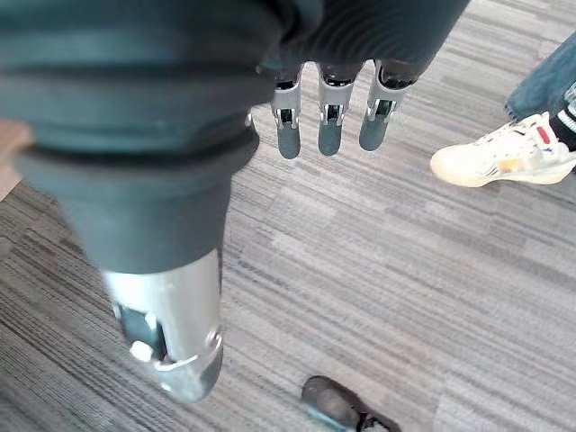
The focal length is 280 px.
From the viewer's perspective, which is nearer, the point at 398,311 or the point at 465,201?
the point at 398,311

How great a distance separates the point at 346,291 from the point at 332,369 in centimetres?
13.7

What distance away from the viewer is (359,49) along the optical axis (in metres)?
0.081

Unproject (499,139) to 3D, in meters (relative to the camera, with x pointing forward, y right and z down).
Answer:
(0.463, 0.366, -0.147)

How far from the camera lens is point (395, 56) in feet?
0.279

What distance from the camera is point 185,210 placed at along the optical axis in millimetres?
59

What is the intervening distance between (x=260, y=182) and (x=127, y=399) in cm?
47.5

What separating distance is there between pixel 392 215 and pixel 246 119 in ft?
1.862

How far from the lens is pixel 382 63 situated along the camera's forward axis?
118mm

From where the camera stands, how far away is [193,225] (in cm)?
6.2

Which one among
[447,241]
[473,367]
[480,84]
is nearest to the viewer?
[473,367]

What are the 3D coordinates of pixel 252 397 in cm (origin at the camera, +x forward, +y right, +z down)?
(48.9, -3.7, 28.8)

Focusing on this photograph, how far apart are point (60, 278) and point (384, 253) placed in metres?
0.647

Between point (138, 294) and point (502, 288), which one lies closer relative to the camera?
point (138, 294)

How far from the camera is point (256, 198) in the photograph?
0.607 m

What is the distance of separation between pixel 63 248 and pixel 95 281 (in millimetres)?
109

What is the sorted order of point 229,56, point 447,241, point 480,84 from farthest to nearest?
1. point 480,84
2. point 447,241
3. point 229,56

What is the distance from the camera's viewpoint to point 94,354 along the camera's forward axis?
20.59 inches

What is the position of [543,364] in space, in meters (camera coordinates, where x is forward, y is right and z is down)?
(0.475, 0.455, 0.228)

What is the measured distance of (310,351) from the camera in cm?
50.5

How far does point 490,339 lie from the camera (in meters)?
0.493

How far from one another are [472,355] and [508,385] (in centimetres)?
7.0

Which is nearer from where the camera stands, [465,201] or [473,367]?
[473,367]
